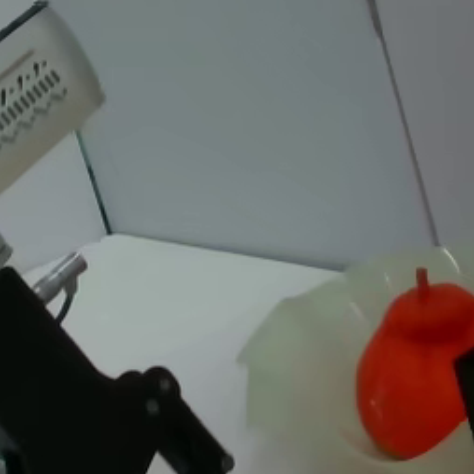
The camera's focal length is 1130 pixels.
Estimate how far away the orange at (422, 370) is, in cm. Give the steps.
Physical span ≈ 8.5 cm
Edges: (379, 448), (466, 292)
Span in the image = √((466 - 379)² + (448 - 292)²) = 179 px
Distance from the camera = focal length · physical span / span in the image = 1130 · 8.5 / 179 = 53.7 cm
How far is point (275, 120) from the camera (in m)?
0.794
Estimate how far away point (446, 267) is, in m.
0.625
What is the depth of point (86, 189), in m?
1.039
